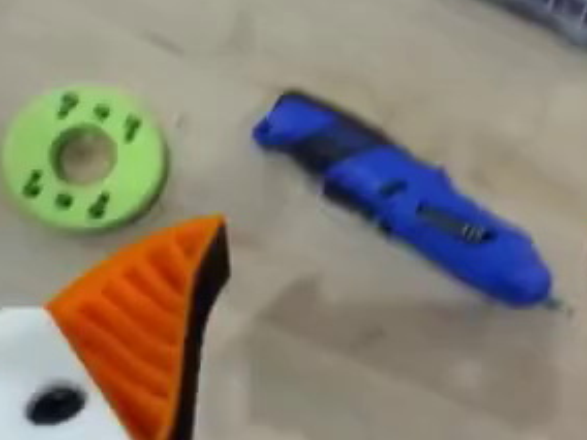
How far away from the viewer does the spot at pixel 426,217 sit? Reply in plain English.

That's 44.2 cm.

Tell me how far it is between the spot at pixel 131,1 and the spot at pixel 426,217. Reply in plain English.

Close to 23.4 cm.

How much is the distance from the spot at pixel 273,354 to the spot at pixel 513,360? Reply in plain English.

Roughly 15.3 cm in a straight line.

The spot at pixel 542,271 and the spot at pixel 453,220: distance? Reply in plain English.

I'd say 6.5 cm.

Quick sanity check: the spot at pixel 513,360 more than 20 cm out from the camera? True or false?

True

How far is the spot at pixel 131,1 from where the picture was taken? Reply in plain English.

It's roughly 49.4 cm from the lens.

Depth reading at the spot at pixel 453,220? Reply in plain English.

Maybe 44.1 cm.

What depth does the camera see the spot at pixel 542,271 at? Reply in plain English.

Depth: 44.6 cm.

